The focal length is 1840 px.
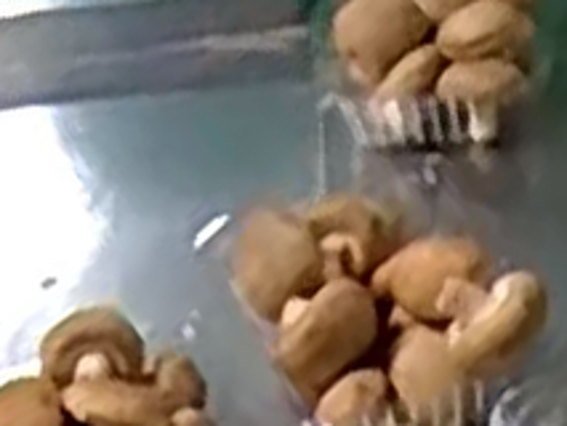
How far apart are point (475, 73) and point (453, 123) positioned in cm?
3.2

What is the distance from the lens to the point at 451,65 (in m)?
0.98

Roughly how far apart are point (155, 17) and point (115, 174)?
0.10 meters

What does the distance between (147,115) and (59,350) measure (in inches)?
14.56

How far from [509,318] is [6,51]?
52.1 centimetres

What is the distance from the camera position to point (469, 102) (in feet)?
3.16

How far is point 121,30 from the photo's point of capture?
117.3cm

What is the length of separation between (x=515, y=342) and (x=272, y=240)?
0.12 metres

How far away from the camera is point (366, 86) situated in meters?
1.00

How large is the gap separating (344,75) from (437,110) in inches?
2.34

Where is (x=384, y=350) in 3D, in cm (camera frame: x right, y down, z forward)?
(4.4, 5.9, 79.6)

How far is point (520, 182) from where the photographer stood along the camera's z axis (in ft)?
3.28

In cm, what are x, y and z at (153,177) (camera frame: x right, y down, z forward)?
(-8.0, -2.2, 116.4)

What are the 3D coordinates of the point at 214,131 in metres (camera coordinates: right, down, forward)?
(-0.042, -0.050, 1.159)

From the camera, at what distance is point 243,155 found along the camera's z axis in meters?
1.17

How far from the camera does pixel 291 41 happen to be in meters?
1.17

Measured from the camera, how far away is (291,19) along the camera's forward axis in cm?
116.8

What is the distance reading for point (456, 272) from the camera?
2.566 feet
